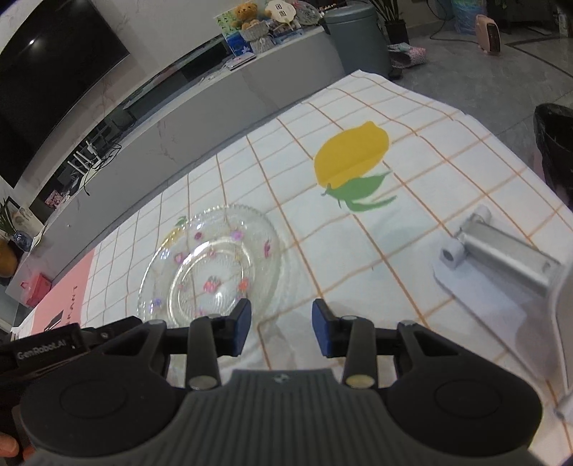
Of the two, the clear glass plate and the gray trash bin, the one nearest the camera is the clear glass plate.
